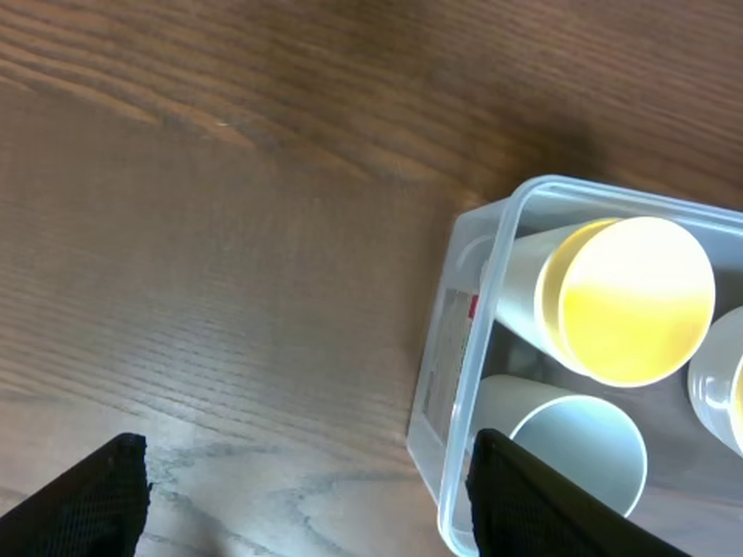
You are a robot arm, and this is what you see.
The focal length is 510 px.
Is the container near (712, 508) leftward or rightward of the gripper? right
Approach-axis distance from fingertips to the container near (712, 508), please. approx. 7.0 inches
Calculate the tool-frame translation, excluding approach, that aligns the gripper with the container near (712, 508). right: 11.6 inches, then down: 9.1 inches
